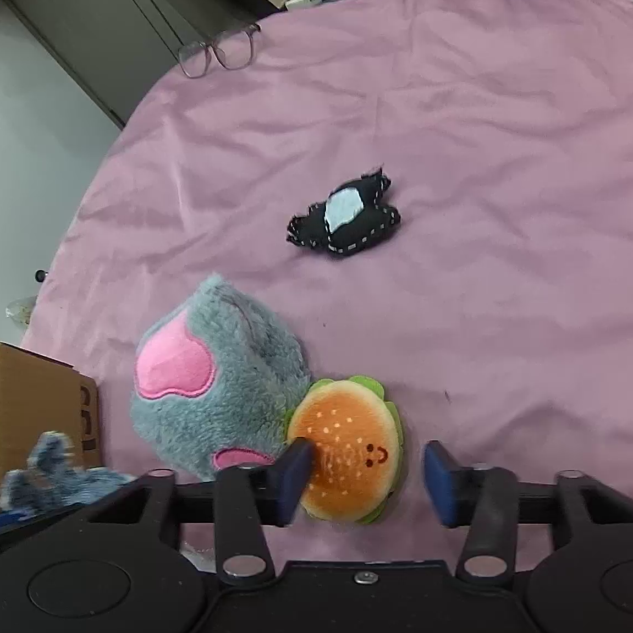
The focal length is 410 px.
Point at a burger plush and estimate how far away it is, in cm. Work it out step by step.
Location: (355, 431)
Edge pixels: (345, 380), (345, 521)
Span in the image = 521 - 380 = 141 px
Physical span ~ 4.9 cm
Depth = focal length * physical span / span in the image = 410 * 4.9 / 141 = 14.2 cm
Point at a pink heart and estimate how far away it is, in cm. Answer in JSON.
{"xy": [175, 362], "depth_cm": 15.4}
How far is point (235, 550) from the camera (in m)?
0.060
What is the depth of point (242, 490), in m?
0.083
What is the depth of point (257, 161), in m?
0.287
